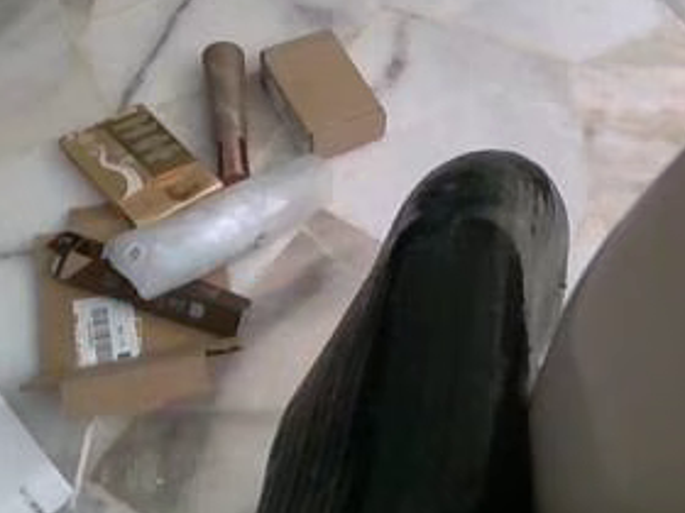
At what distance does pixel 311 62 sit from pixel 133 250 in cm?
26.6

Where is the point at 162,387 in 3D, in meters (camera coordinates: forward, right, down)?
(0.751, -0.126, 0.093)

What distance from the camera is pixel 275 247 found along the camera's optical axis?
0.91m

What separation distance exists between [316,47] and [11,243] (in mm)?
328

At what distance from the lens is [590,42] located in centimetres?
104.9

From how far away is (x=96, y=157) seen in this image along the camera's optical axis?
0.93 m

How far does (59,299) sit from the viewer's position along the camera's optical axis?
34.36 inches

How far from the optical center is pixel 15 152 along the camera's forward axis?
958mm

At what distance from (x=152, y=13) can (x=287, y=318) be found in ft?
1.25

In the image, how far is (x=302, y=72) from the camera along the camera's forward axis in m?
0.97

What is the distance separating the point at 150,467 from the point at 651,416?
2.514 ft

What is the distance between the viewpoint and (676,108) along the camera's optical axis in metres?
1.00

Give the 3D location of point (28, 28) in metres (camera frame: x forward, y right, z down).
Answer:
(1.036, -0.311, -0.230)

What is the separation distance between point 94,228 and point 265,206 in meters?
0.15

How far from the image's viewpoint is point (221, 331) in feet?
2.77

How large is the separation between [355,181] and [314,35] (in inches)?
6.30

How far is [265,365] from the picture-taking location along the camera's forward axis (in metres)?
0.85

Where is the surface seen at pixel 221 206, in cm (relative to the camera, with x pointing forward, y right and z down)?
(87.0, -10.0, -4.3)
